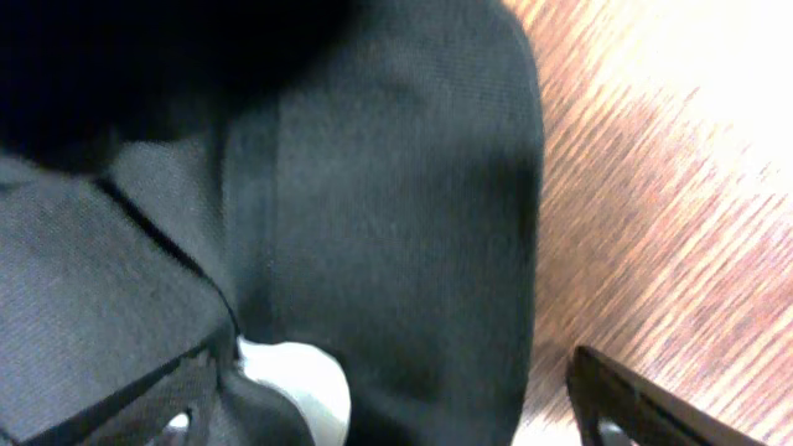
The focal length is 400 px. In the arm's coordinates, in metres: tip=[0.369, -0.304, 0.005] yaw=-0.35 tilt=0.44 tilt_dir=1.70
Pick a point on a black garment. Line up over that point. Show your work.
Black garment: at (369, 155)
Going straight down, the gripper lands at: (398, 356)
Gap right in the picture ≈ -0.008 m
Gap up in the picture ≈ 0.050 m
Picture right, in the arm's axes = (cos(yaw), sin(yaw)) = (cos(-0.35), sin(-0.35)) = (0.939, -0.343)
Picture up, in the arm's axes = (-sin(yaw), cos(yaw)) = (0.343, 0.939)
Move = gap right * picture right + gap up * picture up = -0.008 * (0.939, -0.343) + 0.050 * (0.343, 0.939) = (0.010, 0.050) m
New position = tip + move = (0.369, -0.304) + (0.010, 0.050) = (0.379, -0.254) m
Distance to move = sqrt(0.010^2 + 0.050^2) = 0.051 m
Already lined up (within 0.02 m)? 0.051 >= 0.02, so no
